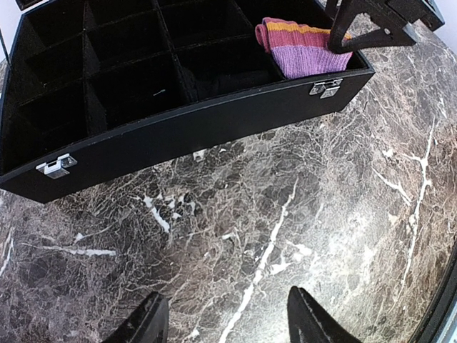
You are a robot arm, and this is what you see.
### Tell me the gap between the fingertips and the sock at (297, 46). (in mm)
204

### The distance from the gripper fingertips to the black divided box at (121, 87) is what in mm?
213

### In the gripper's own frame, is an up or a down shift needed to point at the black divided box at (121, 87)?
up

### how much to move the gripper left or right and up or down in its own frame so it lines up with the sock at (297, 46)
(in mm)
65 right, then 109 up

